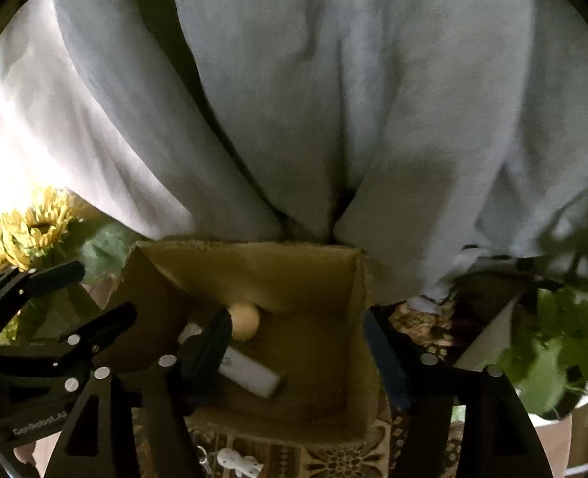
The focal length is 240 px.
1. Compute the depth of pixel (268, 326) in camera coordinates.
about 296 mm
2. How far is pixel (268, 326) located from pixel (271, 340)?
about 19 mm
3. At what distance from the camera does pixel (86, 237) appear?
about 200 mm
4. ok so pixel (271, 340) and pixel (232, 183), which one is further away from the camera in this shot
pixel (271, 340)
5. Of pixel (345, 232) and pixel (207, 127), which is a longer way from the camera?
pixel (345, 232)
